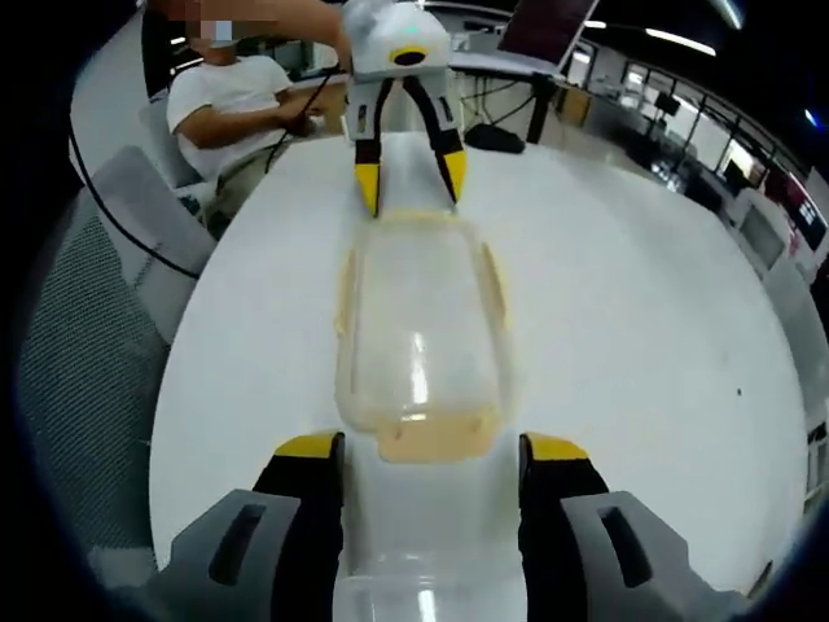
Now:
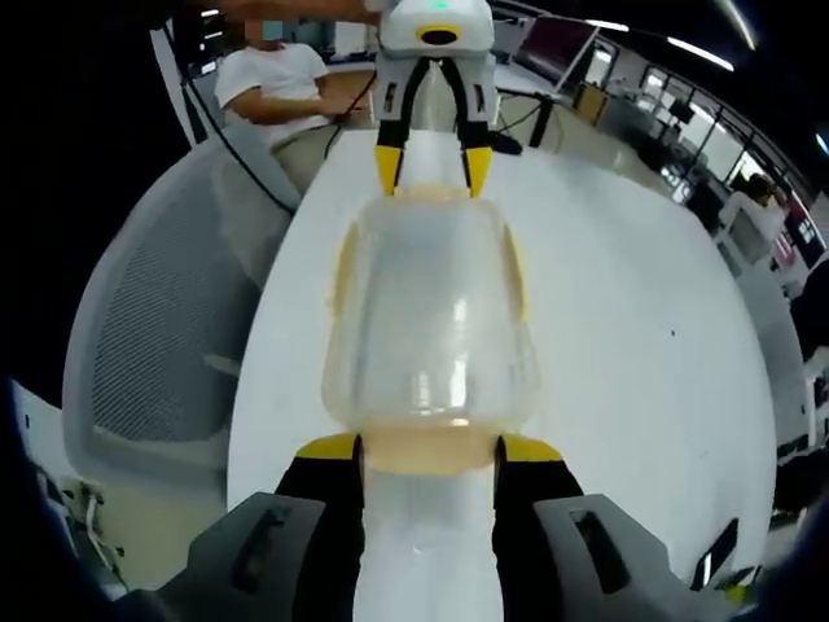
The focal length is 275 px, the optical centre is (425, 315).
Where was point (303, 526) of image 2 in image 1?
on the gripper
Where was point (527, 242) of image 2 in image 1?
[560, 290]
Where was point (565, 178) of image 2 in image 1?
[585, 180]
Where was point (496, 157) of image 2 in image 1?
[488, 160]
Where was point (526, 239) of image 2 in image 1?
[557, 283]
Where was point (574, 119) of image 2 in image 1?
[560, 122]
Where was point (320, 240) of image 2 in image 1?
[221, 315]
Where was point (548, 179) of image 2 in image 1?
[566, 182]
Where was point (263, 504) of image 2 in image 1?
on the gripper
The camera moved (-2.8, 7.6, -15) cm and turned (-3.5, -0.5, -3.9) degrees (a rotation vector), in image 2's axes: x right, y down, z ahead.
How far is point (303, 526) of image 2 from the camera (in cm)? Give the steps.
Same point in image 1: it moves with the camera, so can't triangulate
Estimated depth ≈ 4.6 cm
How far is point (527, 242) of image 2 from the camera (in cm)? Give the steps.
Same point in image 1: (560, 290)
Lens distortion: too large to triangulate
Estimated depth ≈ 35.4 cm
